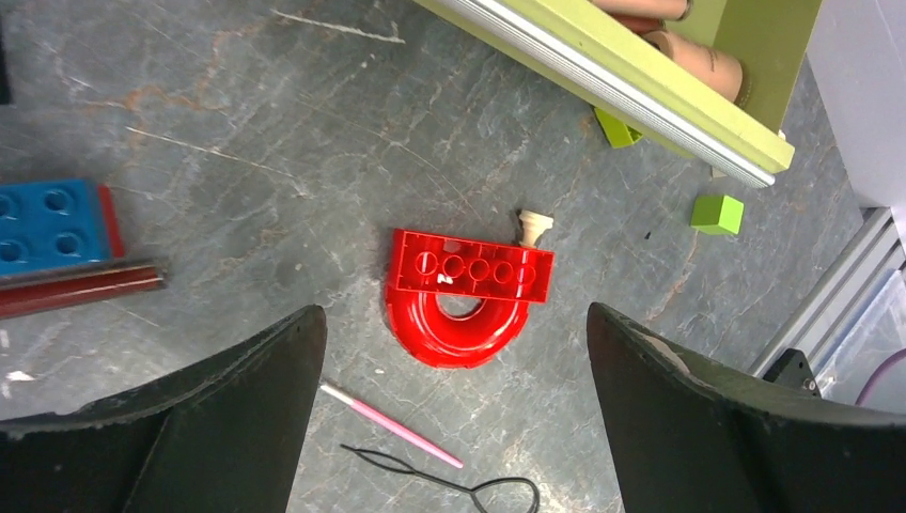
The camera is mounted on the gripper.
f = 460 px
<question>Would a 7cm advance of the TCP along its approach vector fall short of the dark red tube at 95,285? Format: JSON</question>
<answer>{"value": false}</answer>
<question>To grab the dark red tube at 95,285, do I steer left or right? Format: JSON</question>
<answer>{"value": "left"}</answer>
